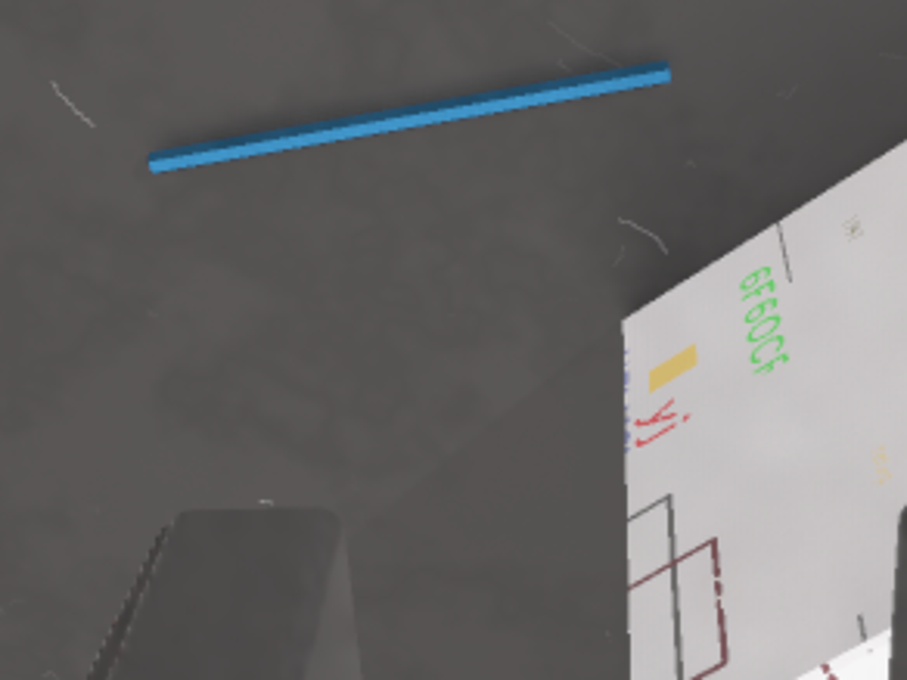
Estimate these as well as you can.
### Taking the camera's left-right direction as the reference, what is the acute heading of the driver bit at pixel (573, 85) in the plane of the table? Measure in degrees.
Around 14°.

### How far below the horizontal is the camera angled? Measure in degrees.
Around 57°.

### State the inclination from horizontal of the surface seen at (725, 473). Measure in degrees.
Around 90°.

